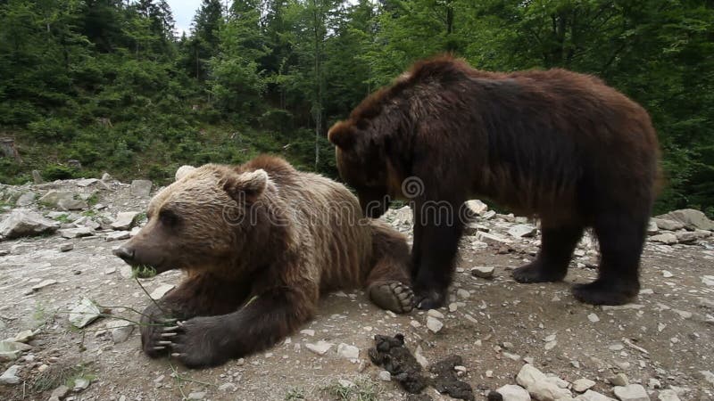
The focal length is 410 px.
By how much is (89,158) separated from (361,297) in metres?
17.0

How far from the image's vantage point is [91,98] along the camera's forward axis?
68.3 feet

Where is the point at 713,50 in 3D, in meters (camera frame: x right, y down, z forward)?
(6.37, -2.69, 7.26)

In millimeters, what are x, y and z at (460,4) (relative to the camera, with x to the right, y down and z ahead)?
(2525, -4798, 9945)

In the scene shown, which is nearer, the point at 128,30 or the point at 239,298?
the point at 239,298

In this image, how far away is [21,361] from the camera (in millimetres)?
2537

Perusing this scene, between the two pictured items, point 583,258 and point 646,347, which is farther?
point 583,258

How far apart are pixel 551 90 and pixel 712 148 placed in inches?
328

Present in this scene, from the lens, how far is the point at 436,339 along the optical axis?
298 centimetres

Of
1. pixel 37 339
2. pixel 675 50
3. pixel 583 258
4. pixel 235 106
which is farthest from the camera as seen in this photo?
pixel 235 106

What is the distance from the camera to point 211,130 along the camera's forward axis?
75.9ft

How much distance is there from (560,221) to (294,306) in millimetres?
2510

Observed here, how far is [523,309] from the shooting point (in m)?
3.45

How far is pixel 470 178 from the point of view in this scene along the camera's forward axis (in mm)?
3281

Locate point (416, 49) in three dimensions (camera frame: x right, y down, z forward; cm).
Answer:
(167, -426, 1142)

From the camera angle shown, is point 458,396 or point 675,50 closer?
point 458,396

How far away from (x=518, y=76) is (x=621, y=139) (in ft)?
3.31

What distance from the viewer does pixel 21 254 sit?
4875mm

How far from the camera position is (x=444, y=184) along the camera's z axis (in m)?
3.17

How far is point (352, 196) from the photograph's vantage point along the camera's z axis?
395cm

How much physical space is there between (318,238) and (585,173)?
226 centimetres

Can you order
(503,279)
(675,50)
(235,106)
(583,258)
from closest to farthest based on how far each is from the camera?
(503,279)
(583,258)
(675,50)
(235,106)

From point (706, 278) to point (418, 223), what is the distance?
328 cm
